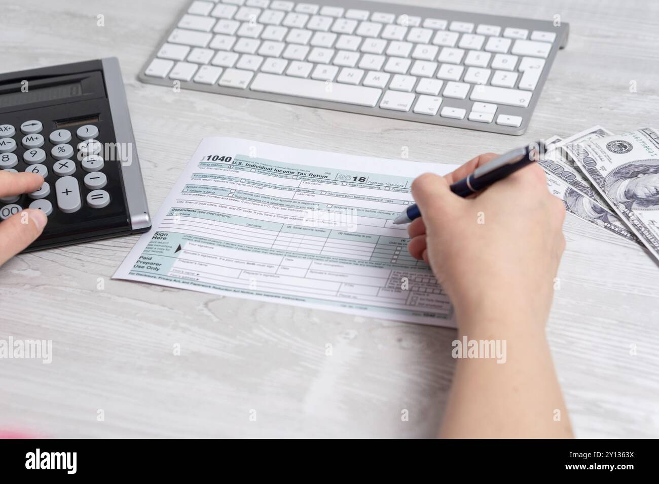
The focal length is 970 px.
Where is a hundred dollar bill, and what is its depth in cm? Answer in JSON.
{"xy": [587, 208], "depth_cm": 62.7}
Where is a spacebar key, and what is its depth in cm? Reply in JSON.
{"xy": [316, 89], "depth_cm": 71.9}
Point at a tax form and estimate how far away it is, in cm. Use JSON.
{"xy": [290, 232], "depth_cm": 61.6}
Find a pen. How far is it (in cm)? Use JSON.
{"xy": [483, 175], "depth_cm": 56.3}
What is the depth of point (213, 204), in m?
0.639
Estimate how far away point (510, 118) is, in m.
0.679
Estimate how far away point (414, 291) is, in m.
0.578
